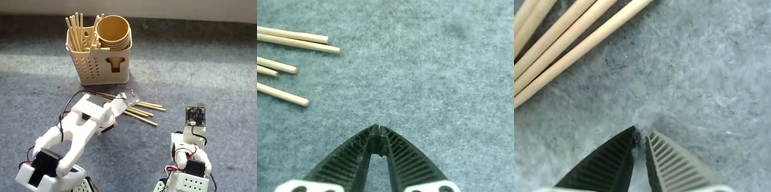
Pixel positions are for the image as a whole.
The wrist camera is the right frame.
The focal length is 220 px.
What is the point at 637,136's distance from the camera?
0.433ft

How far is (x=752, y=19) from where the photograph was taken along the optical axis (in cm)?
9.9

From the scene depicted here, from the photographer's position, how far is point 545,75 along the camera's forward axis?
0.119 m

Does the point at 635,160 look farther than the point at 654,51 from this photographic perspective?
Yes

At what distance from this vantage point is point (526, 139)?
0.482ft

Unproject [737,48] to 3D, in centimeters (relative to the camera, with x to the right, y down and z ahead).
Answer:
(4.6, -2.3, 10.5)

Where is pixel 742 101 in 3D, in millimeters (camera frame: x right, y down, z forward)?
(53, 3, 115)

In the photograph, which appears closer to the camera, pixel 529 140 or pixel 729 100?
pixel 729 100

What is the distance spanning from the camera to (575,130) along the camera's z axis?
5.43 inches

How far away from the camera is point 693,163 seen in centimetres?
9.5

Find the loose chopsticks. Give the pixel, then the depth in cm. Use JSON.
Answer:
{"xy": [569, 43], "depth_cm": 11.1}

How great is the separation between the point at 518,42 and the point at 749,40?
115 millimetres

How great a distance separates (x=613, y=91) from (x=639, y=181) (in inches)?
2.57

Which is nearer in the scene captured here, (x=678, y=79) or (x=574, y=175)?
(x=574, y=175)

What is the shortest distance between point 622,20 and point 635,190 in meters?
0.112

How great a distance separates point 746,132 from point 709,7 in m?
0.071

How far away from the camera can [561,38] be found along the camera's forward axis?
4.36 inches

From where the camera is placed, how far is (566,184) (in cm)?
8.3
